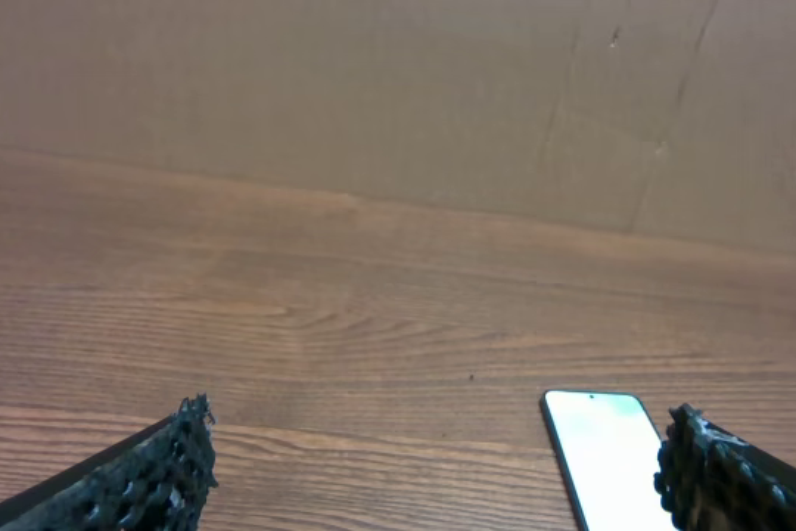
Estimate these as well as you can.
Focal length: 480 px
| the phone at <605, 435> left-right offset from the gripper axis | 10.7 centimetres right |
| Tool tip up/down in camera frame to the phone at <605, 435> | down |
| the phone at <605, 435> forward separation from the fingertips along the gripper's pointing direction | 16.4 centimetres |
